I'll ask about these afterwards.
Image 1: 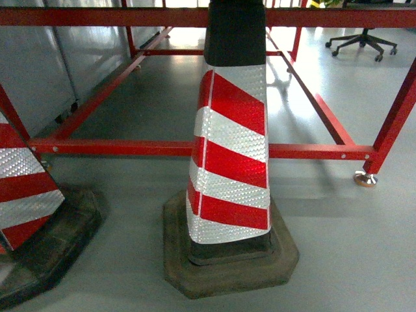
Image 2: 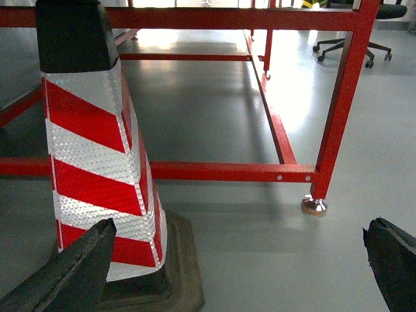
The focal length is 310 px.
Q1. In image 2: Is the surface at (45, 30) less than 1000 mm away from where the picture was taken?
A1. yes

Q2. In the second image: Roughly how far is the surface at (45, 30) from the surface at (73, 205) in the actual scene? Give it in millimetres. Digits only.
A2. 285

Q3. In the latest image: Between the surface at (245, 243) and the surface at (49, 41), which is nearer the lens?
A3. surface at (49, 41)

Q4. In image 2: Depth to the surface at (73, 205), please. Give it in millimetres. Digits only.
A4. 546

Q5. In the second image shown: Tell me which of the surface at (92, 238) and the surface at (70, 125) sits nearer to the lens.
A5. surface at (92, 238)

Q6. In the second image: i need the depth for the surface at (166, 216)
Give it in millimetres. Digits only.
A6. 858

